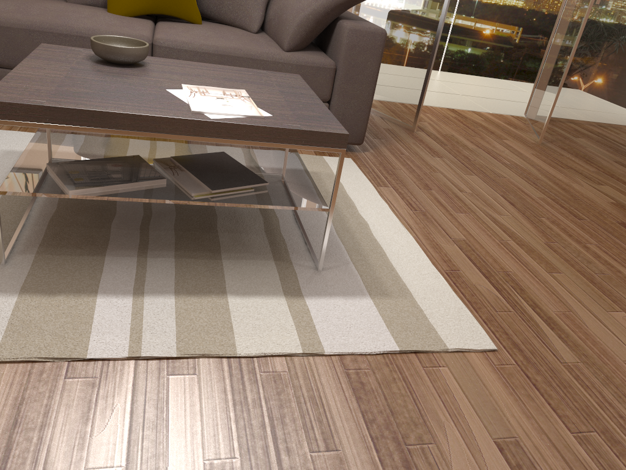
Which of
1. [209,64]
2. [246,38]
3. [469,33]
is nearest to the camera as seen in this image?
[209,64]

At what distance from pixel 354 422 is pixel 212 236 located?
3.39ft

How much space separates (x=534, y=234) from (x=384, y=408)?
1644 millimetres

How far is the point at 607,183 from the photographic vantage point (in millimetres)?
3767

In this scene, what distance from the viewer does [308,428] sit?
4.61 feet

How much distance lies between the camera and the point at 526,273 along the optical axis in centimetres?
237

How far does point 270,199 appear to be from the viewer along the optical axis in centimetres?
196

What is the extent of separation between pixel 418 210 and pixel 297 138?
1178 mm

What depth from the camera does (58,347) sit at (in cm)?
150

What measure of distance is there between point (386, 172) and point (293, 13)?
1.05 metres

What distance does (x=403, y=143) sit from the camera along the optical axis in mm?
3814

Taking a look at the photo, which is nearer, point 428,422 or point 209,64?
point 428,422

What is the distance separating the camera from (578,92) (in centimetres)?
528

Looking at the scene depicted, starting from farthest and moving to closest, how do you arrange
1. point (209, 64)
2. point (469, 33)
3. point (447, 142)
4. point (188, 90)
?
1. point (469, 33)
2. point (447, 142)
3. point (209, 64)
4. point (188, 90)

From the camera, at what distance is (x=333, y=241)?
2.32 meters

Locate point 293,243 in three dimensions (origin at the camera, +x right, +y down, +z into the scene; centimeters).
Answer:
(-8, 3, 225)

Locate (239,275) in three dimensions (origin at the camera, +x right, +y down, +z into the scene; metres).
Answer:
(-0.26, 0.15, 1.96)

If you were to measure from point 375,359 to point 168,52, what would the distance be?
2.05 metres

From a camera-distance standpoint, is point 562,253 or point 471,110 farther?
point 471,110

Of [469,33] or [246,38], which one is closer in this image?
[246,38]

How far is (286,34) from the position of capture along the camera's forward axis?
3059mm

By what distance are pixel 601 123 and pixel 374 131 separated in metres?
2.95

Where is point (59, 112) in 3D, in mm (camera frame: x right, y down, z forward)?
(-748, -360, 1600)
